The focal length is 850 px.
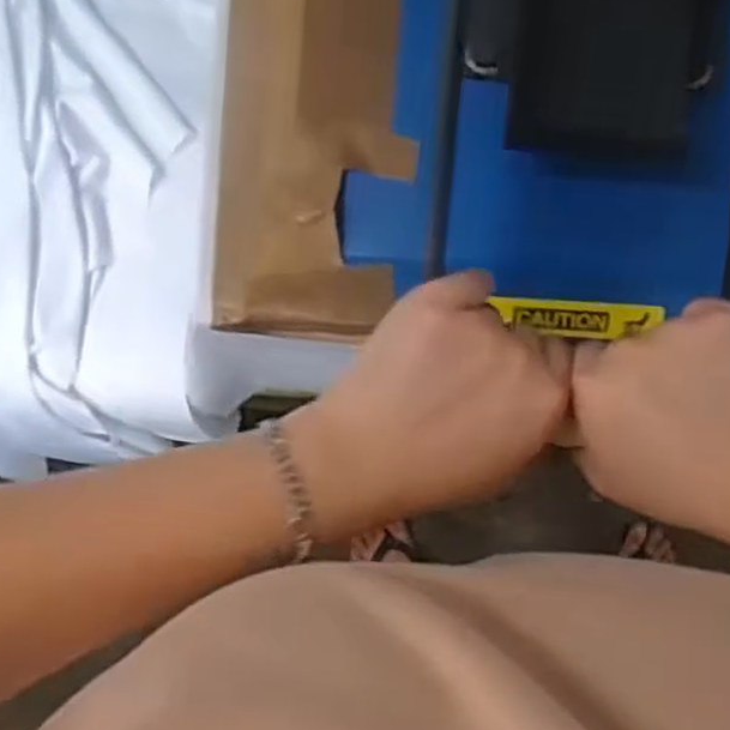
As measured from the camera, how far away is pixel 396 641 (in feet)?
0.706

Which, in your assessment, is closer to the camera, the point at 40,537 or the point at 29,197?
the point at 40,537

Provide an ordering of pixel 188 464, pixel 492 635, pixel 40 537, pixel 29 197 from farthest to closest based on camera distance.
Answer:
pixel 29 197, pixel 188 464, pixel 40 537, pixel 492 635

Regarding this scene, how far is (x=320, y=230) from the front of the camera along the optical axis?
451 millimetres

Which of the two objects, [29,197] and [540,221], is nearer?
[540,221]

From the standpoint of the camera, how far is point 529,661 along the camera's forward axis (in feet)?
0.709

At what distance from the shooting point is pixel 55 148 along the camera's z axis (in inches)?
25.21

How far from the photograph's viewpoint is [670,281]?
430mm

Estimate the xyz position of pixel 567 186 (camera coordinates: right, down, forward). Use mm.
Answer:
(109, -92, 445)

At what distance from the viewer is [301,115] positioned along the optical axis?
18.08 inches

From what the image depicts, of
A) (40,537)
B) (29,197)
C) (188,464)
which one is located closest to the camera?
(40,537)

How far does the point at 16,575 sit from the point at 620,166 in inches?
12.85

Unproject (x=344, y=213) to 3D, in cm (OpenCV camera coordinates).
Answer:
(-0.6, -7.5, 45.0)

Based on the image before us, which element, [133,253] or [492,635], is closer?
[492,635]

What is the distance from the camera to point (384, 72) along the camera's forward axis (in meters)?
0.459

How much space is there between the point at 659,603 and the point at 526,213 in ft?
0.857

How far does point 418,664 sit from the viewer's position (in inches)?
8.17

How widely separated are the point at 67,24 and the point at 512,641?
576mm

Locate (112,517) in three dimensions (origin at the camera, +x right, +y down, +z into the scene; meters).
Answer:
(-0.092, 0.060, 0.339)

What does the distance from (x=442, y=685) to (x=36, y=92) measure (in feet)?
1.837

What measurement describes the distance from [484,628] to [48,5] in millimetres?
578

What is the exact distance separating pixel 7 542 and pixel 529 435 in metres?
0.191

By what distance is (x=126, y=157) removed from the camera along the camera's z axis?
0.651 m
